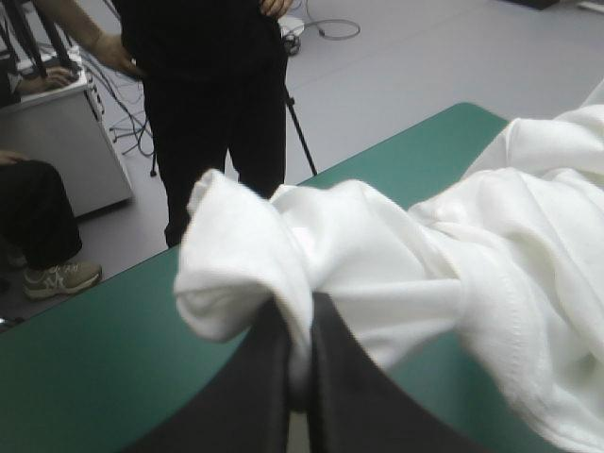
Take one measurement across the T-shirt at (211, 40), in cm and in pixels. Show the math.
Actual size ≈ 39.1 cm
Edges: (123, 40), (278, 40)
Apparent size = 278 − 123 = 155 px
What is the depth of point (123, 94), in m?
2.93
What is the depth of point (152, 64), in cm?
106.3
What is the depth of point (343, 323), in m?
0.10
